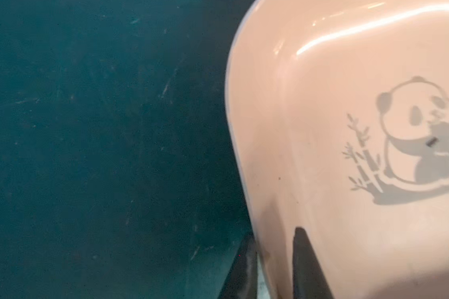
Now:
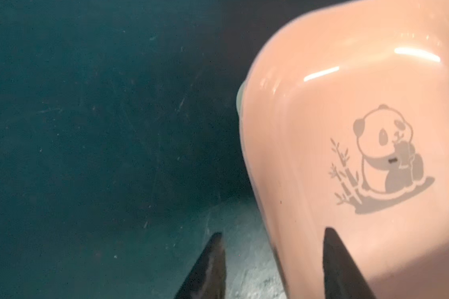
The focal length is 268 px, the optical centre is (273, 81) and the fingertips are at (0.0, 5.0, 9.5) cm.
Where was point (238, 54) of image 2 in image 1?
[225, 35]
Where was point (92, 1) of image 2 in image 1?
out of view
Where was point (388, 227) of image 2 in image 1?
[417, 225]
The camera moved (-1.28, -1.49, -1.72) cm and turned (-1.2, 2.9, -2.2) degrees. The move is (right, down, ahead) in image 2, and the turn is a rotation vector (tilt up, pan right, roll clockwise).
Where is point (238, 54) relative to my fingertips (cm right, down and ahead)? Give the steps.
Match in image 1: (225, 35)
Lens distortion: small
Without the rotation = (225, 35) rotated by (1.2, -2.9, 2.2) degrees = (213, 27)
Disparity in y = 27 − 54 = -27 px
Pixels from centre = 27 − 81 = -54 px
Depth = (focal length × move down − pixels from centre × move ahead) / disparity = (268 × (-1.49) − (-54) × (-1.72)) / (-27) = (-399.32 − 92.88) / (-27) = -492.2 / (-27) = 18.2 cm
Right of the camera = (x − centre x) × depth / focal length = (238 − 273) × 18.2 / 268 = -2.4 cm
Down from the camera = (y − centre y) × depth / focal length = (54 − 81) × 18.2 / 268 = -1.8 cm
Offset = (right, down, depth) − fingertips = (-2.4, -1.8, 18.2) − (0.0, 5.0, 9.5) = (-2.4, -6.8, 8.7) cm
Would closing now pinch that exact spot? no
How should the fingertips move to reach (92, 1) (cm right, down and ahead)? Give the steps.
Match in image 1: out of view, so can't triangulate
Estimated depth ≈ 17.7 cm
Right of the camera ≈ -12.0 cm
Down from the camera ≈ -5.0 cm
Offset = (right, down, depth) − fingertips = (-12.0, -5.0, 17.7) − (0.0, 5.0, 9.5) = (-12.0, -10.0, 8.2) cm
Would closing now pinch that exact spot? no
